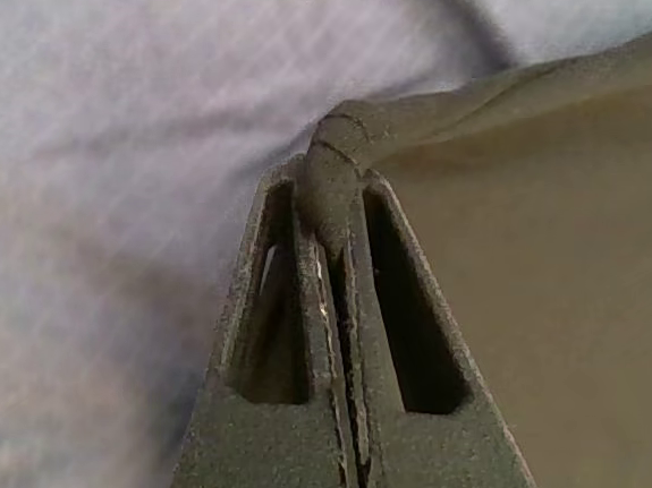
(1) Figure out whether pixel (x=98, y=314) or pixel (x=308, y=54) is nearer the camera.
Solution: pixel (x=98, y=314)
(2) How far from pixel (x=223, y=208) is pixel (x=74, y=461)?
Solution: 6.9 centimetres
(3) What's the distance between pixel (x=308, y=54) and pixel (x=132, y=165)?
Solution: 5.8 centimetres
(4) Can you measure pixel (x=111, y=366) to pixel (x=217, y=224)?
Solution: 4.2 centimetres
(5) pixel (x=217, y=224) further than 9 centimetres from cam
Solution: yes
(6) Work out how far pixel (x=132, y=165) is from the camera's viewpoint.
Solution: 16.8 centimetres
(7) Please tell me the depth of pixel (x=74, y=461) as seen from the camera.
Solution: 17.0 centimetres
